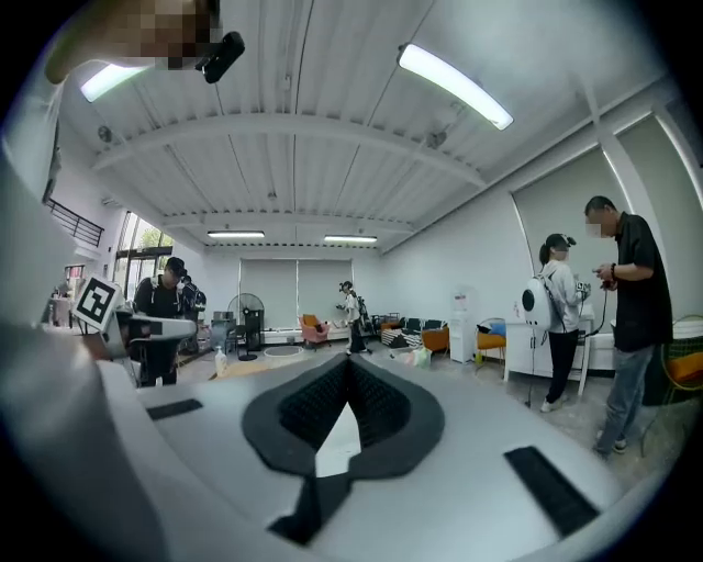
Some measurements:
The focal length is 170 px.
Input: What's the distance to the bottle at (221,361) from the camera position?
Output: 128.9cm
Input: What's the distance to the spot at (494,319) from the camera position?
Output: 198.1cm
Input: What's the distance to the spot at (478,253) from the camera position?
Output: 236.8cm
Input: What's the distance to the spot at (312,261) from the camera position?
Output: 498.6cm
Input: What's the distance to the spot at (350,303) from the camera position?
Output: 360.3cm
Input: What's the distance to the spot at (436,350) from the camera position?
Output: 265.9cm
